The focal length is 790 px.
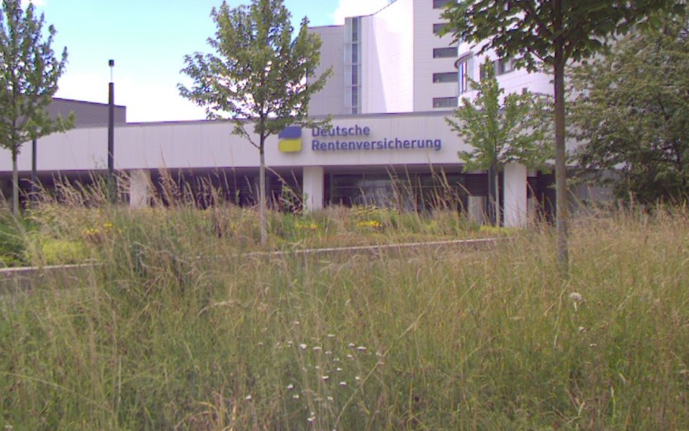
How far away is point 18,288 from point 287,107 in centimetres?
1307

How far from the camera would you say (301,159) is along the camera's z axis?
4001cm

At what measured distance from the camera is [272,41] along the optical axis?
18.6 m

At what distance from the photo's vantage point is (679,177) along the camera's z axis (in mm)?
18966

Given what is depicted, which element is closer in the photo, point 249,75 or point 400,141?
point 249,75

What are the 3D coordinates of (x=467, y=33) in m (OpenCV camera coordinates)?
(1.35, -2.00, 9.29)

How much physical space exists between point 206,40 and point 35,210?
246 inches

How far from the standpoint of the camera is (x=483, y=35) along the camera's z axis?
995 centimetres

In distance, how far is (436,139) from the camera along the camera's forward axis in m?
39.0

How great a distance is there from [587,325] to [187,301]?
2780mm

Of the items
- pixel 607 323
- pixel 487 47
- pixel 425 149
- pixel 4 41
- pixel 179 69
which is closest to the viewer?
pixel 607 323

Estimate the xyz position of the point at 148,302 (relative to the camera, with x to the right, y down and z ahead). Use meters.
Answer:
(-1.18, 0.50, 4.59)

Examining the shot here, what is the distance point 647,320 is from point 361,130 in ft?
114

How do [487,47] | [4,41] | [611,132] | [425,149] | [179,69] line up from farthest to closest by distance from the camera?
[425,149] → [4,41] → [179,69] → [611,132] → [487,47]

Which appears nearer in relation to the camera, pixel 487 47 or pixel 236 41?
pixel 487 47

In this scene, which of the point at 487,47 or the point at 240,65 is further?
the point at 240,65

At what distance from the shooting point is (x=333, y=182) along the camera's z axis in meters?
47.1

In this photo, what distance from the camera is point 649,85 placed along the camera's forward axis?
15.2m

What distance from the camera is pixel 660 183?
18666 mm

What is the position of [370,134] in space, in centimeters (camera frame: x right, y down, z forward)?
(112, -386, 3952)

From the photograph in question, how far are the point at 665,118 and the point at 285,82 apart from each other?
793 centimetres

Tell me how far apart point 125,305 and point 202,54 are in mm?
13979

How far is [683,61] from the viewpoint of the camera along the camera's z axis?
54.8 ft
